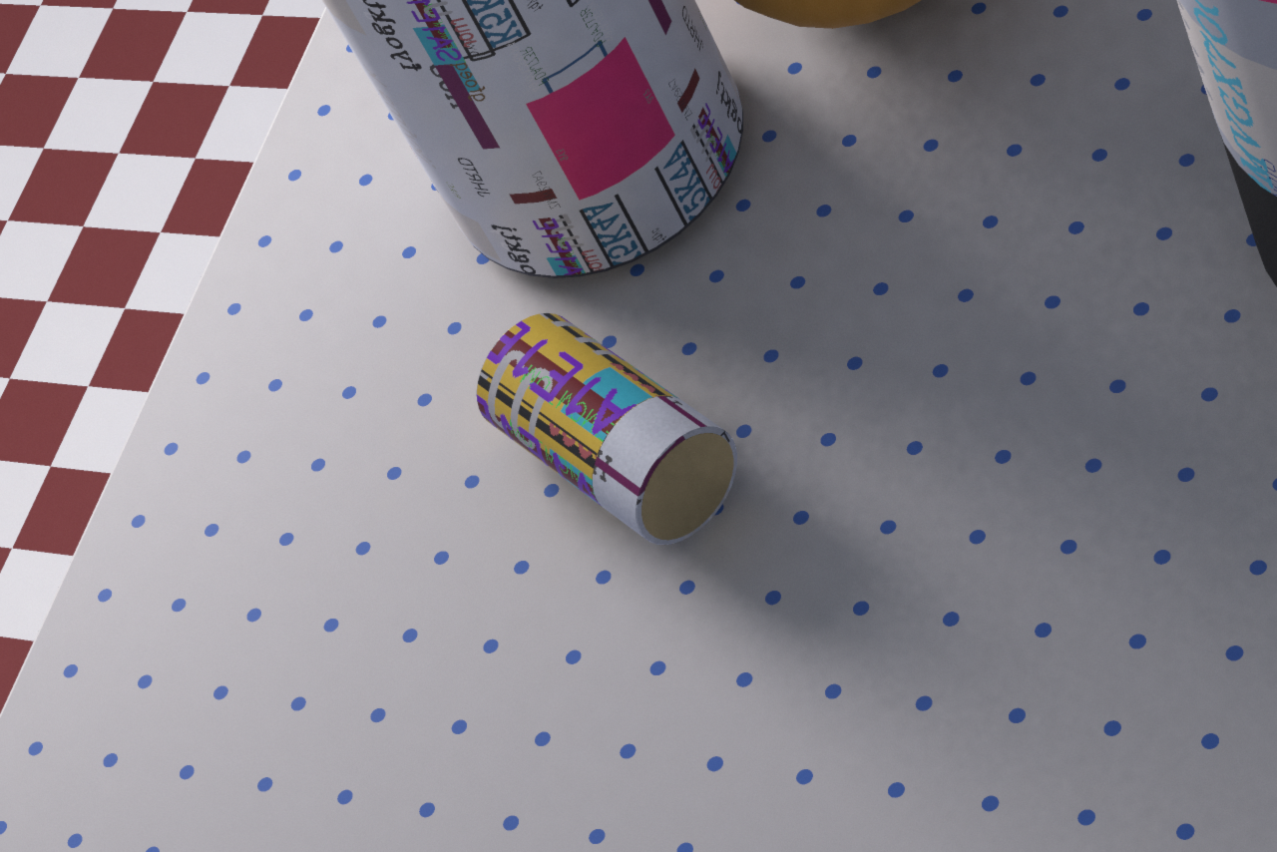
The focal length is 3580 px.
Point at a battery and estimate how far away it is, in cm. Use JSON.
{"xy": [607, 428], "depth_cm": 68.9}
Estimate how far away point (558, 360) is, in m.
0.702
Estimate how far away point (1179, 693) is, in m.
0.643
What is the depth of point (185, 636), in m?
0.728
